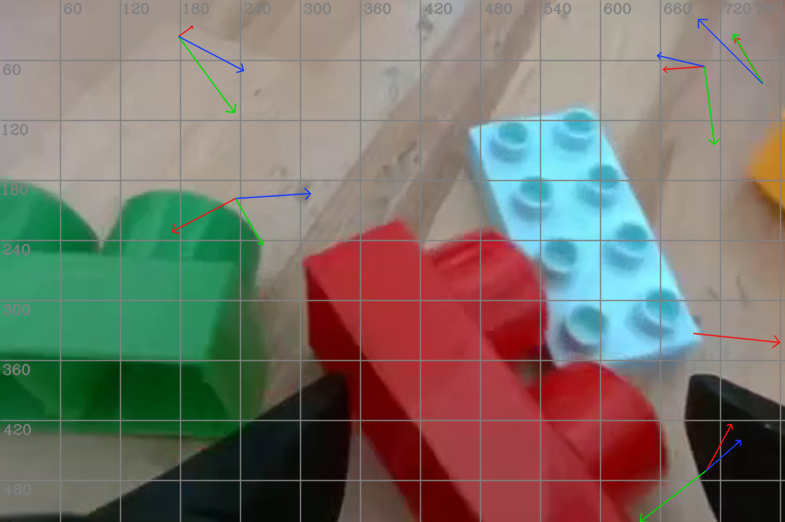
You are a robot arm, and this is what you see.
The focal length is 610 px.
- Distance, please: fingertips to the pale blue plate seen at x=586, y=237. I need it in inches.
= 1.7
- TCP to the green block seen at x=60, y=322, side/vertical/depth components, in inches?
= 2.9 left, 0.8 up, 0.5 back
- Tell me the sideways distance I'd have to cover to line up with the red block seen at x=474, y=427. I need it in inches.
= 0.4 left
